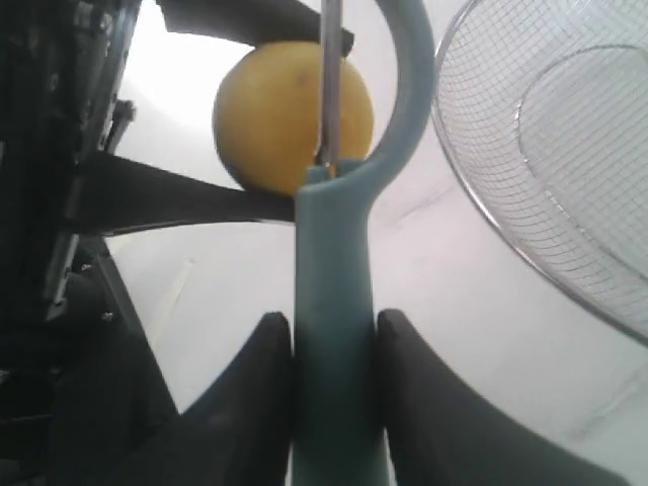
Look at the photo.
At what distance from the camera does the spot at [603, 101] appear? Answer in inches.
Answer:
around 13.6 inches
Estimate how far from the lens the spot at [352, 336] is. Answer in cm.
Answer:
around 10.4 centimetres
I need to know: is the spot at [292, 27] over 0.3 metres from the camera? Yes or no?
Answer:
no
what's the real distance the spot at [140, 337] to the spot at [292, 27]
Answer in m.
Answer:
around 0.362 metres
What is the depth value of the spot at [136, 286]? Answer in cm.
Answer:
around 48.7 centimetres
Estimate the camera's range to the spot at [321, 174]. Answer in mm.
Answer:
around 123 millimetres
